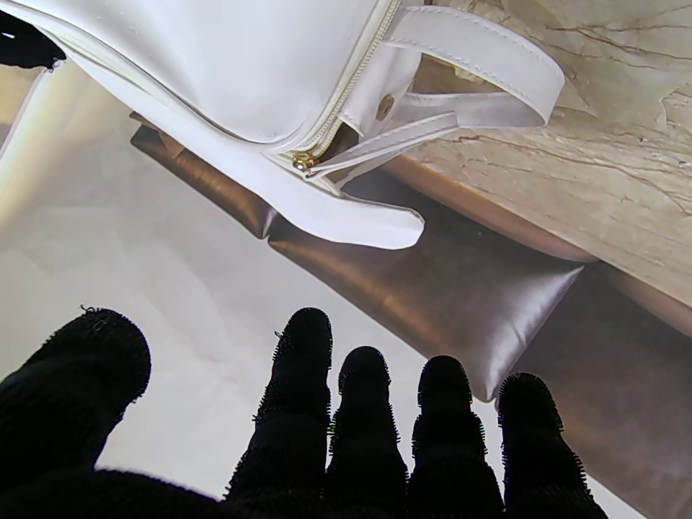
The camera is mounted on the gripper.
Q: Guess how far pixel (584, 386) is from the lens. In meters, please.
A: 0.420 m
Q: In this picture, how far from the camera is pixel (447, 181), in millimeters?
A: 536 mm
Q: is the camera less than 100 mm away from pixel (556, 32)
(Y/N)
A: N
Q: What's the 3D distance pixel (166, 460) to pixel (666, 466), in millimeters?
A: 604 mm
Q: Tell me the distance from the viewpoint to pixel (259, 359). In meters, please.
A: 0.549 m
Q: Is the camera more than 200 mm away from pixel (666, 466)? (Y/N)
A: Y
